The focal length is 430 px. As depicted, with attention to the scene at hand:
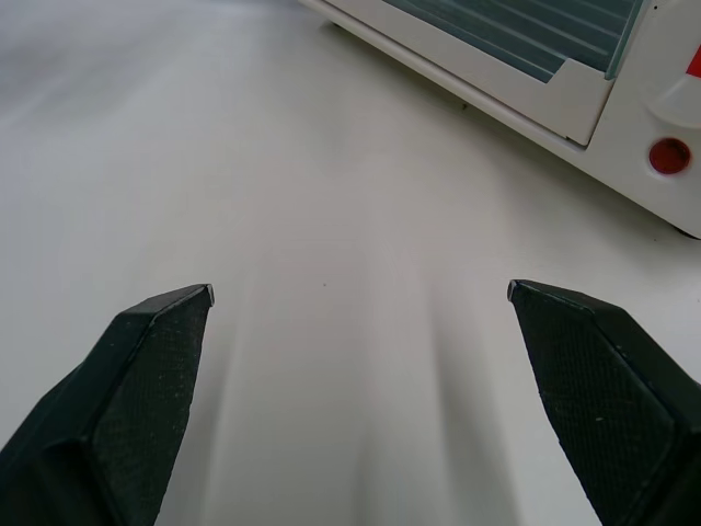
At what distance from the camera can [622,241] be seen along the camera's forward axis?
0.18 m

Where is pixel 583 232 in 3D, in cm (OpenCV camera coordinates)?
(10.2, -1.2, 18.5)

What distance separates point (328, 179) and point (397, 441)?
133mm

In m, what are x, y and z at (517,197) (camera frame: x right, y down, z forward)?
(0.080, -0.029, 0.201)

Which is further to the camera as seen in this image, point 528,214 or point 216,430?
point 528,214

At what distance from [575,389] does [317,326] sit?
0.10m

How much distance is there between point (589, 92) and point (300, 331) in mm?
144

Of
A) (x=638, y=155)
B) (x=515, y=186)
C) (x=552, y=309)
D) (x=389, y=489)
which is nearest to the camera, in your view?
(x=552, y=309)

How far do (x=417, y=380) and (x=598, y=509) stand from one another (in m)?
0.08

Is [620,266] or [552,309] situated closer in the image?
[552,309]

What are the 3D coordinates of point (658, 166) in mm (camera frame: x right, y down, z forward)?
(113, -34, 155)

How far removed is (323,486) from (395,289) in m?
0.08

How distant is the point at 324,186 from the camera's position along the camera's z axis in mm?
218

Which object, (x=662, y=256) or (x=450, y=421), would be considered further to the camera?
(x=662, y=256)

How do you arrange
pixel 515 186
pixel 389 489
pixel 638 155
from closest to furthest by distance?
pixel 389 489 → pixel 638 155 → pixel 515 186

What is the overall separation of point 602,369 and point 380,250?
0.408 ft

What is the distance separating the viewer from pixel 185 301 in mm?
87

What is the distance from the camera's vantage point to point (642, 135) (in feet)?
0.51

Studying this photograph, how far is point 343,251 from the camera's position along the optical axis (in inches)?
7.47

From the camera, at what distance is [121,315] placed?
76mm

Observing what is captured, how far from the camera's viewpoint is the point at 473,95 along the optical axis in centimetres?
21.2

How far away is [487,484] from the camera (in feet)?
0.41

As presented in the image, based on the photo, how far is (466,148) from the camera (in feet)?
0.74
